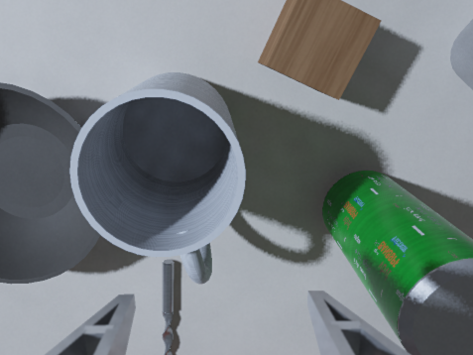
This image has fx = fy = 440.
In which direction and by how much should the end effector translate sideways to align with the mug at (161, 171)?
Left: 1.4 in

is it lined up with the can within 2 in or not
No

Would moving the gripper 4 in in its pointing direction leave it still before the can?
No

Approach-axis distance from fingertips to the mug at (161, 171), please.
6.9 in

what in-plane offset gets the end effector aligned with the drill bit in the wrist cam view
Left: 1.4 in; down: 4.7 in

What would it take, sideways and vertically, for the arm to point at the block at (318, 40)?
Right: 2.0 in; up: 2.5 in

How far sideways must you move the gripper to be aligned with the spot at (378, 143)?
Right: 4.1 in

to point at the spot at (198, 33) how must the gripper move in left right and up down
Left: 0.5 in; up: 2.6 in

